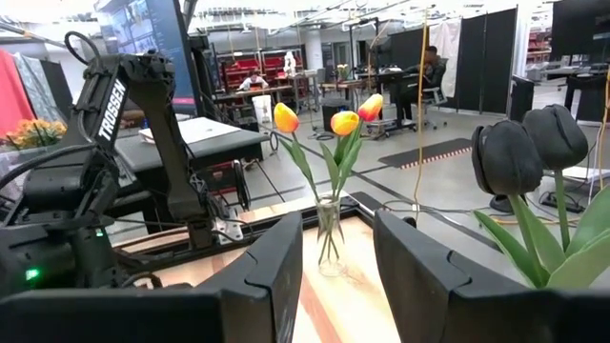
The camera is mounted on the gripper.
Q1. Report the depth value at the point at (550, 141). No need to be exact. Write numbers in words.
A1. Twenty centimetres

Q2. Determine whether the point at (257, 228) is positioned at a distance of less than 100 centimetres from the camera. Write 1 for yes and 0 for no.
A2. 1

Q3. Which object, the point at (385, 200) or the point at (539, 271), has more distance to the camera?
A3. The point at (385, 200)

